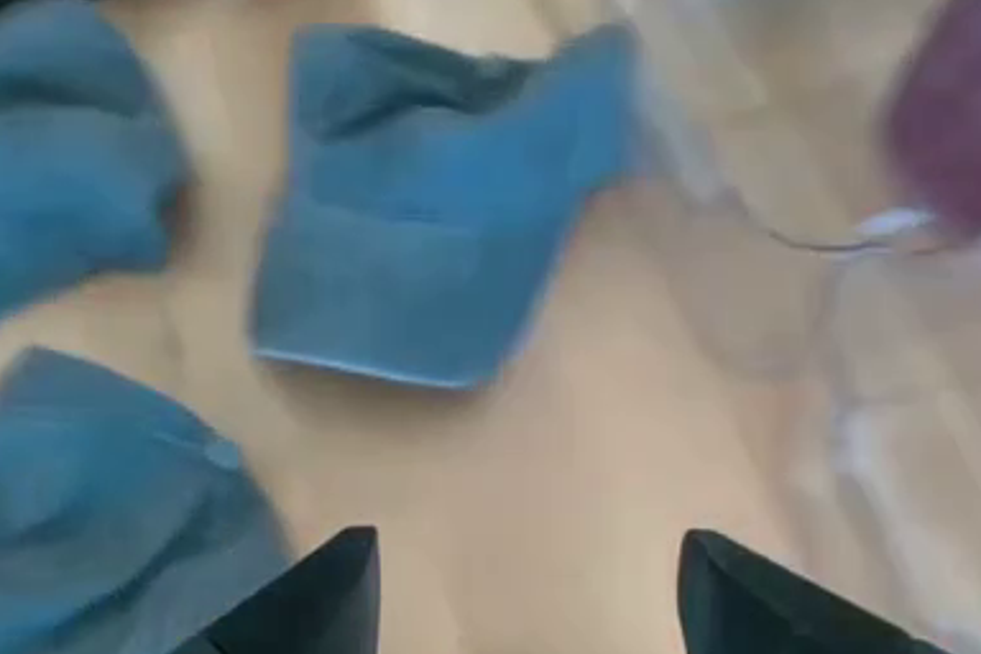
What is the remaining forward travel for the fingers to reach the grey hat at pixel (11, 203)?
0.325 metres
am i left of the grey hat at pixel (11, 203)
no
